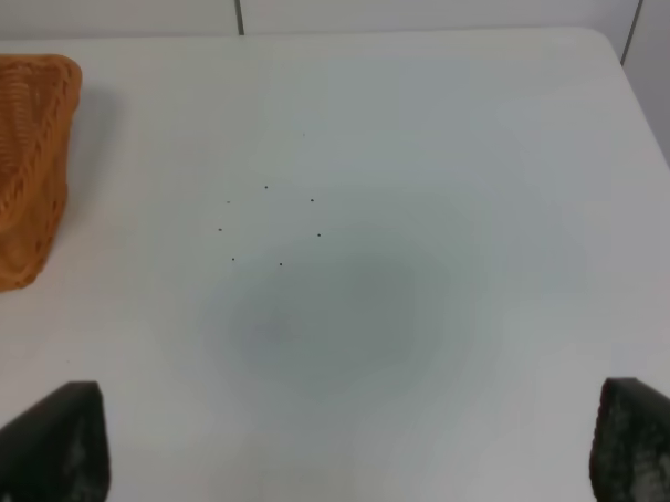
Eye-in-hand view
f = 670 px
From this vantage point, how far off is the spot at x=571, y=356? 16.4 in
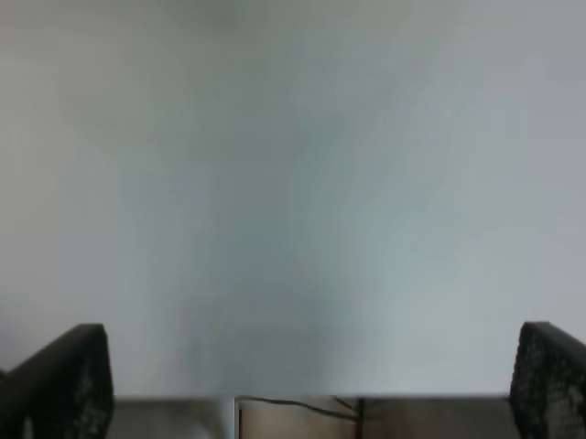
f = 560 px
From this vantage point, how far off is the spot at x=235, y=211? 12.1 in
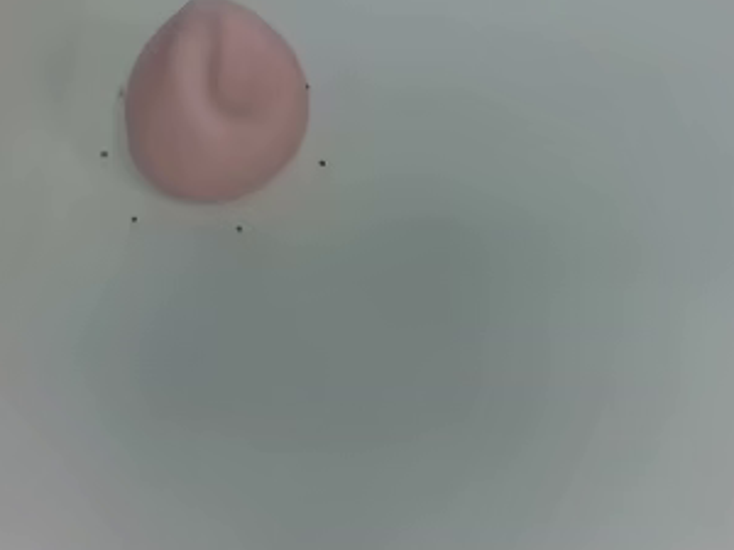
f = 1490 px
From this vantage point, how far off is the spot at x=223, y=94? 17.9 in
